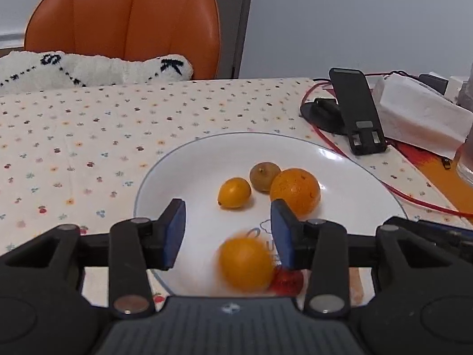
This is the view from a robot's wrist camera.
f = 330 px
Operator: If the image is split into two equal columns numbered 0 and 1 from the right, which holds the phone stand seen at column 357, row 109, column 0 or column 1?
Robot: Column 0
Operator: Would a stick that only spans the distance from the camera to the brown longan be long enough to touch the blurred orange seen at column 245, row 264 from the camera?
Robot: Yes
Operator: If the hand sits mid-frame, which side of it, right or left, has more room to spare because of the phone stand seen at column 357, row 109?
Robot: Left
